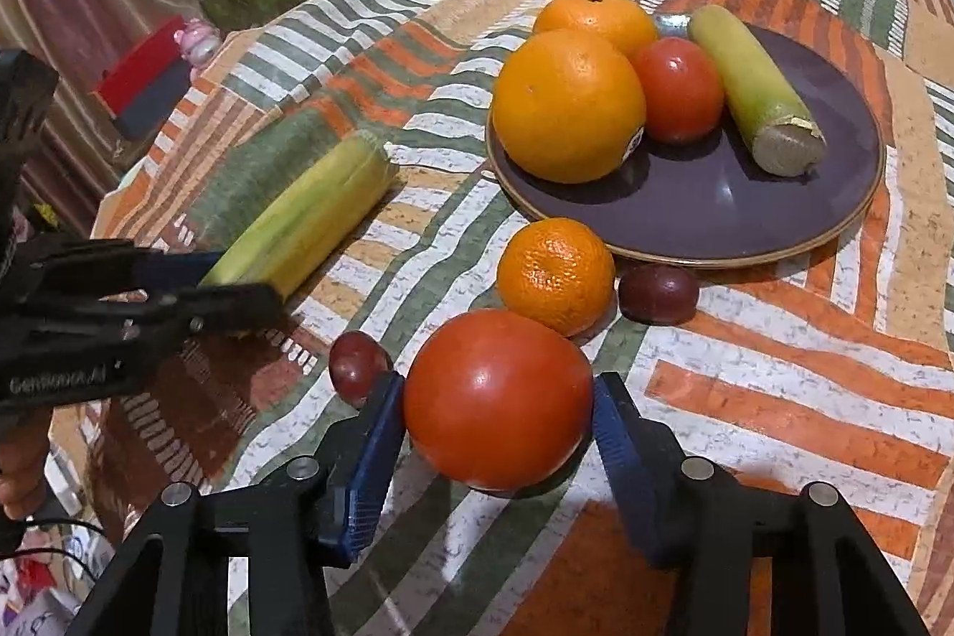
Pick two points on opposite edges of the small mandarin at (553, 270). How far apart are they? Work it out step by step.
Real size ≈ 3.6 cm
Opposite edges: (506, 247), (613, 300)
Size in the image = √((613 − 506)² + (300 − 247)²) = 119 px
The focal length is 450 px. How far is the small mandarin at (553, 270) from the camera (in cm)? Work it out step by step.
Depth = focal length × real size / size in the image = 450 × 3.6 / 119 = 13.6 cm
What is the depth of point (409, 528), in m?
0.110
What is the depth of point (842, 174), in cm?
13.9
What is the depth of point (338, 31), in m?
0.325
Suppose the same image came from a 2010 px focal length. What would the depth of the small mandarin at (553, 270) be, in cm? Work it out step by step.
Depth = focal length × real size / size in the image = 2010 × 3.6 / 119 = 60.8 cm
